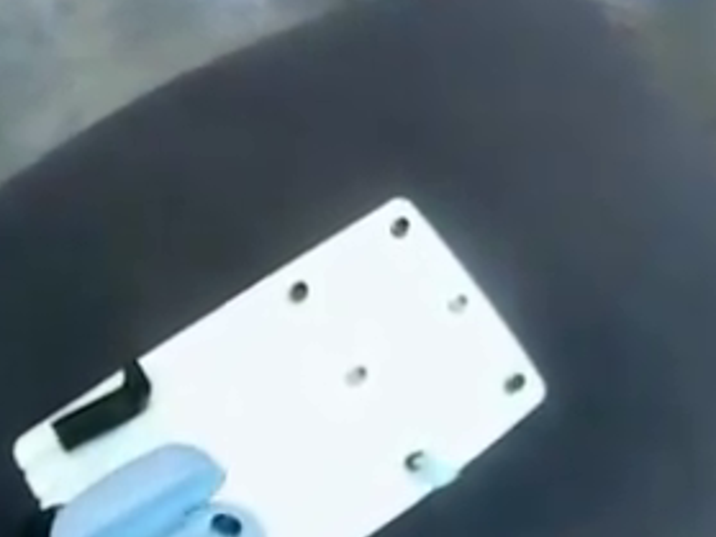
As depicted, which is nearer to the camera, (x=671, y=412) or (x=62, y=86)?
(x=671, y=412)

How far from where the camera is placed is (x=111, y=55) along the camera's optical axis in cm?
130.9

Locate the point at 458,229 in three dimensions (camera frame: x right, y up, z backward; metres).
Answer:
(0.068, 0.027, -0.366)

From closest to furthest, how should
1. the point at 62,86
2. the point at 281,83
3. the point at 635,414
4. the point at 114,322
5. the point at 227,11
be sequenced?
the point at 114,322 < the point at 635,414 < the point at 281,83 < the point at 62,86 < the point at 227,11

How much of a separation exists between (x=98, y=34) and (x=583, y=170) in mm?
1420

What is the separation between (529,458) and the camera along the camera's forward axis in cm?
31.2

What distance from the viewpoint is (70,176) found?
345 millimetres

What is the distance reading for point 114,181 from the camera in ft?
1.139

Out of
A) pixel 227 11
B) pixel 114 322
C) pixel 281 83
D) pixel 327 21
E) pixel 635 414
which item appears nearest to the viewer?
pixel 114 322

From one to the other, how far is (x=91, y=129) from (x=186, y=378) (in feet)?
0.689

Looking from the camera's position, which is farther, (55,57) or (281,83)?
(55,57)

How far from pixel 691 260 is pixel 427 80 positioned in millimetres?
255

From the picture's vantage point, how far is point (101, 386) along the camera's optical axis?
290 millimetres

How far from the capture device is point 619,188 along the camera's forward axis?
1.325 feet

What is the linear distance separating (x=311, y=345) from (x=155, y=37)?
134.5 centimetres

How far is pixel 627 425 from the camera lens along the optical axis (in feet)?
1.085

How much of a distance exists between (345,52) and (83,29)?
1313mm

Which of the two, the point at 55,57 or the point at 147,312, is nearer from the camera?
the point at 147,312

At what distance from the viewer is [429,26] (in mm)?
442

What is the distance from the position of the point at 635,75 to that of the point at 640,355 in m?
0.281

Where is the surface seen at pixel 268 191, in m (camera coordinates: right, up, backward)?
(-0.058, 0.052, -0.357)

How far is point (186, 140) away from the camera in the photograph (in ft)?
1.205

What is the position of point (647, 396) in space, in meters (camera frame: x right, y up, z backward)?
(0.210, -0.077, -0.341)
